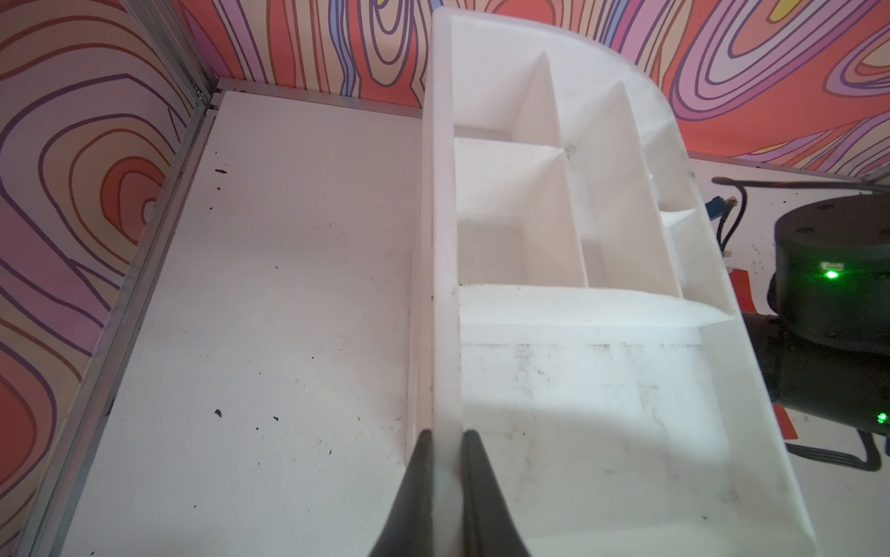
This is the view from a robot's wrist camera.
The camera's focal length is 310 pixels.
the white organizer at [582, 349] less than 16 cm from the end effector fingertips
Yes or no?
=> yes
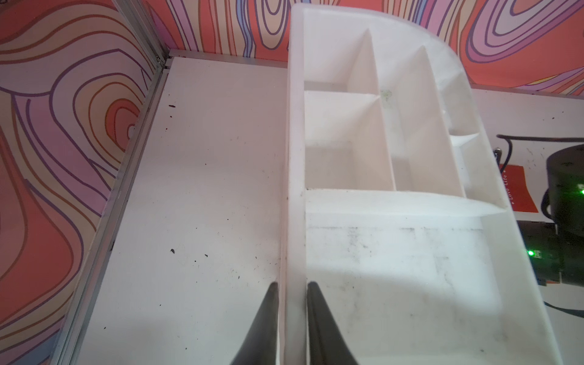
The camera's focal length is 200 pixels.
the white organizer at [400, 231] less than 20 cm from the end effector fingertips
Yes or no?
=> yes
